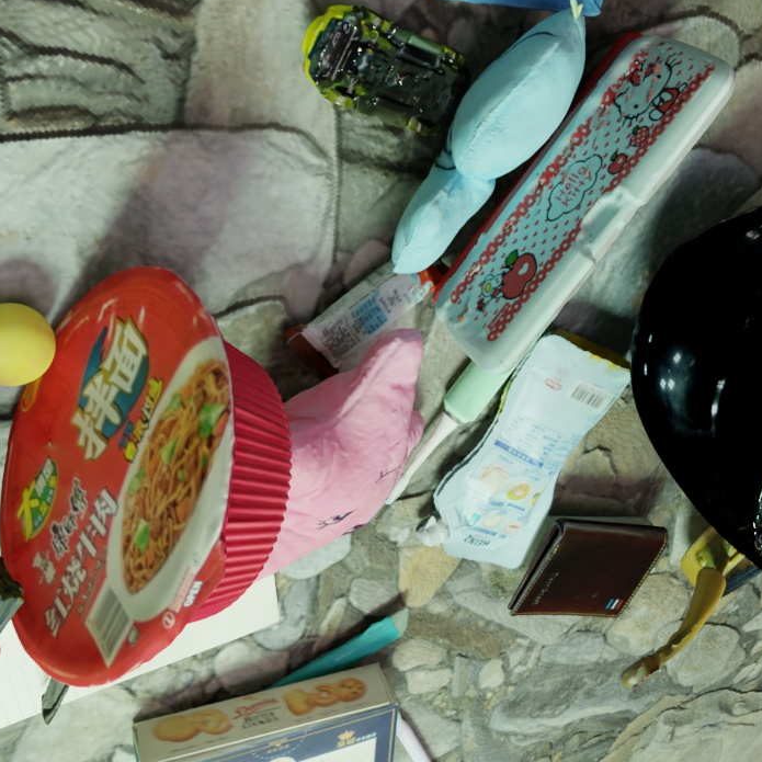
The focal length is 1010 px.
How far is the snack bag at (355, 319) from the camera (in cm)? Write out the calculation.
Edge pixels: (302, 360), (441, 263)
Real span parallel to the image plane ≈ 10.0 cm
Span in the image = √((441 − 302)² + (360 − 263)²) = 169 px
Depth = focal length × real span / span in the image = 1010 × 10.0 / 169 = 59.8 cm
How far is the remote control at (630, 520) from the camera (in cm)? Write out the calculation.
Edge pixels: (523, 561), (650, 520)
Real span parallel to the image plane ≈ 11.1 cm
Span in the image = √((650 − 523)² + (561 − 520)²) = 133 px
Depth = focal length × real span / span in the image = 1010 × 11.1 / 133 = 84.3 cm
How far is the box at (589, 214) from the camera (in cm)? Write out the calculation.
Edge pixels: (693, 47), (462, 348)
Real span parallel to the image plane ≈ 21.5 cm
Span in the image = √((693 − 462)² + (348 − 47)²) = 379 px
Depth = focal length × real span / span in the image = 1010 × 21.5 / 379 = 57.3 cm
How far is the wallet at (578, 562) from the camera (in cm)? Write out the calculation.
Edge pixels: (509, 612), (666, 530)
Real span parallel to the image plane ≈ 14.4 cm
Span in the image = √((666 − 509)² + (612 − 530)²) = 177 px
Depth = focal length × real span / span in the image = 1010 × 14.4 / 177 = 82.2 cm
